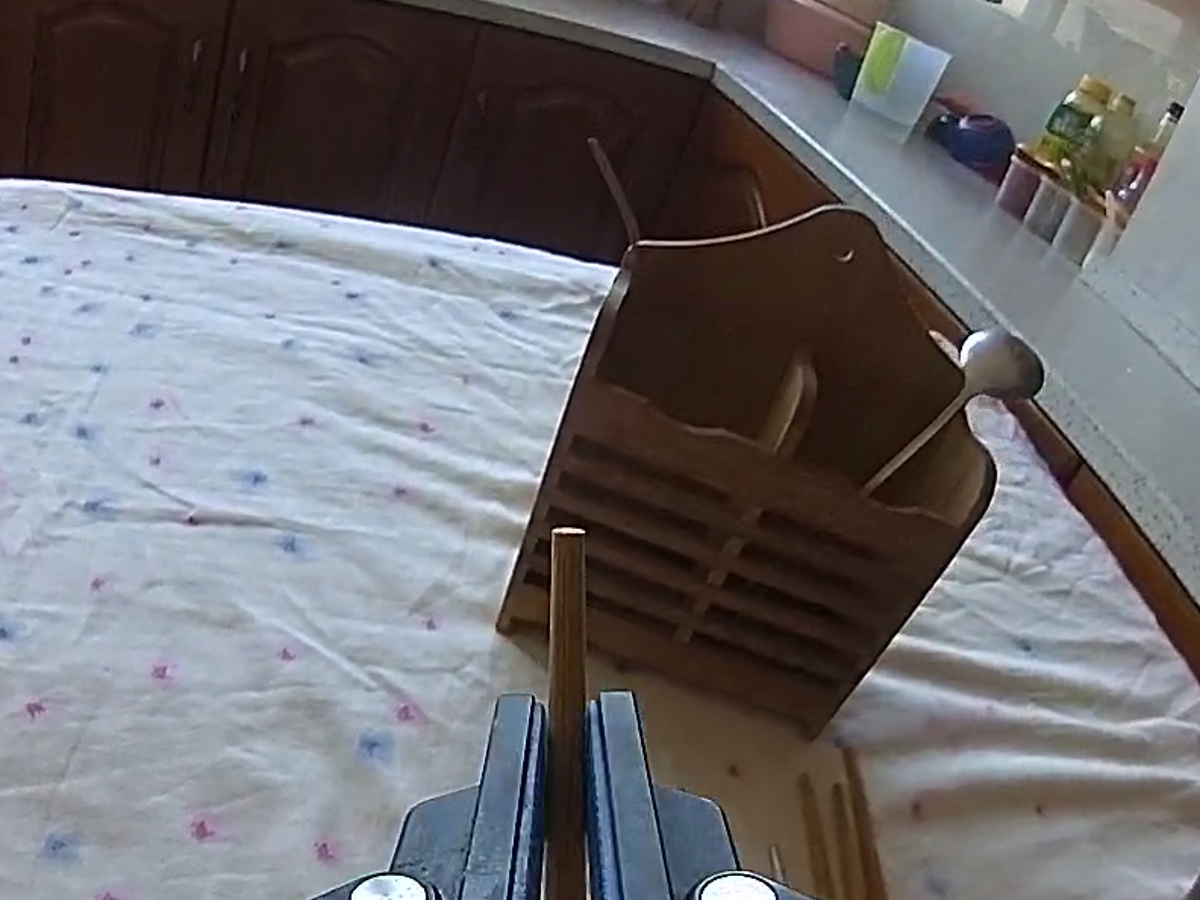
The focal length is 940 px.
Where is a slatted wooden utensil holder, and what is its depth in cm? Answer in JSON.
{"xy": [753, 373], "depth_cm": 34.0}
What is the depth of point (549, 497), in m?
0.32
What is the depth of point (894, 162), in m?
1.10
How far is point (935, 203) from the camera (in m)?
0.98
